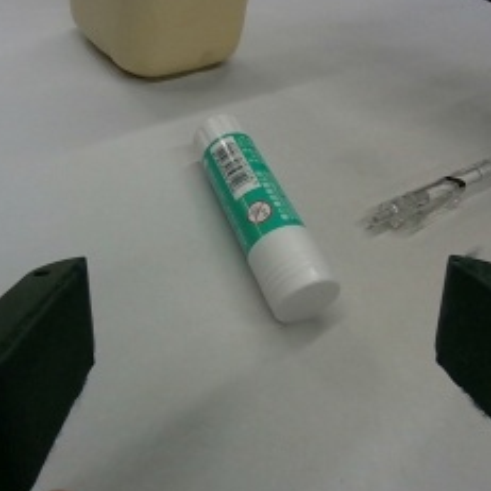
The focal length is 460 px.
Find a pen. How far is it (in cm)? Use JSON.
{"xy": [402, 213], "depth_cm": 21.9}
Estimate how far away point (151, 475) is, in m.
0.13
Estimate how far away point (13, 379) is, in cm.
6.6
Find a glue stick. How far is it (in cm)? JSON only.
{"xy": [288, 264], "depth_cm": 16.2}
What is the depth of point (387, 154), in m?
0.26
